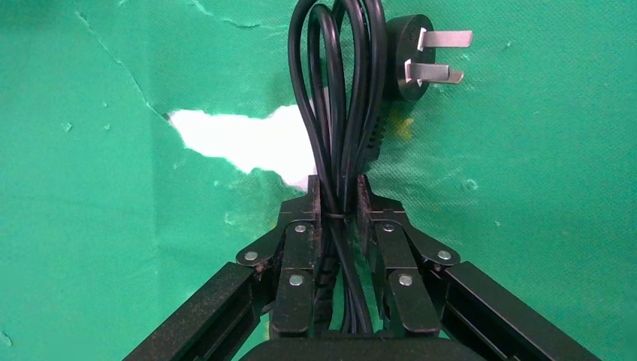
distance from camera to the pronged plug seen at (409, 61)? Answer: The distance between the lens and the pronged plug seen at (409, 61) is 134 millimeters.
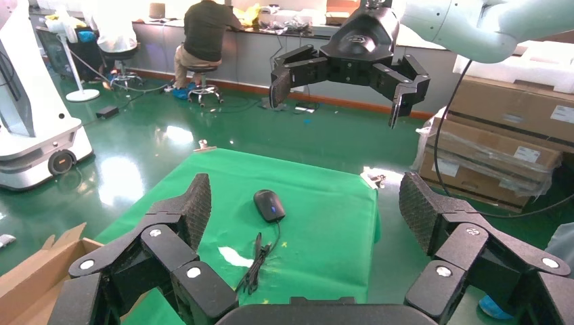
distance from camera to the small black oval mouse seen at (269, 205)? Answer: The distance between the lens and the small black oval mouse seen at (269, 205) is 710 millimeters.
